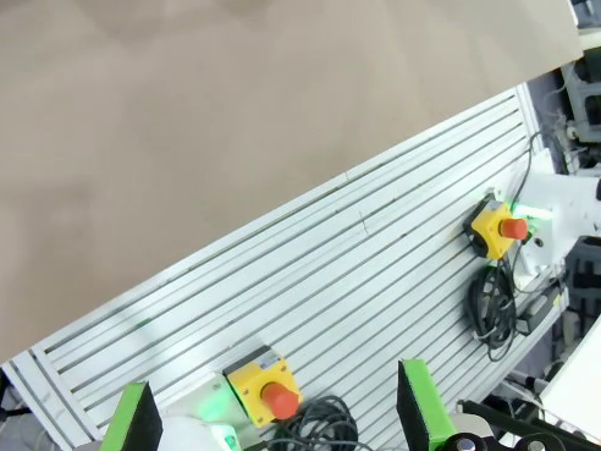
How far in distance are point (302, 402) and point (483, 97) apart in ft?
1.710

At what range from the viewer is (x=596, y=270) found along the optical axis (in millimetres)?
2059

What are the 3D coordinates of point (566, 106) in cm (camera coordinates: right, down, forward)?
(157.7, -72.2, 225.4)

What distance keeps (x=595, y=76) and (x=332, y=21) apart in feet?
7.735

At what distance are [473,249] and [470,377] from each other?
265 mm

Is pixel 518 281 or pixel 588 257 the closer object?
pixel 518 281

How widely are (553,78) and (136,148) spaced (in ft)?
8.348

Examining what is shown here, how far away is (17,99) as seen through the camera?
31.2 centimetres

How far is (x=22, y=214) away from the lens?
12.67 inches

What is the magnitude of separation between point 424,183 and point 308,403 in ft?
1.309

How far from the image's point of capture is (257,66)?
1.364 feet

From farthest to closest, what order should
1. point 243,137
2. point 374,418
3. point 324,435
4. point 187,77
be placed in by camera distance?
point 374,418 → point 324,435 → point 243,137 → point 187,77

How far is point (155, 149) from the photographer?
376 millimetres

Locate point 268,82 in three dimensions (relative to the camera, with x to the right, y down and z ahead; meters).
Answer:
(-0.031, -0.141, 0.423)

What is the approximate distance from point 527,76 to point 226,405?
683 millimetres

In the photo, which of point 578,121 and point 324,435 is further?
point 578,121

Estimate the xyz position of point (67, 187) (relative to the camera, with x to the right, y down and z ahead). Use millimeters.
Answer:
(-196, -35, 340)

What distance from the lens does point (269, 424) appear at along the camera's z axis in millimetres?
594

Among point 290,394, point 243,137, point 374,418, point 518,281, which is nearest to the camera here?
point 243,137

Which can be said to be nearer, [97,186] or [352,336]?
[97,186]

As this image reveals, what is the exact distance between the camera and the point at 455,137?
2.450 feet

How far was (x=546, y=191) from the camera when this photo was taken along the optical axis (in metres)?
0.775

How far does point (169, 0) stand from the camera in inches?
14.46
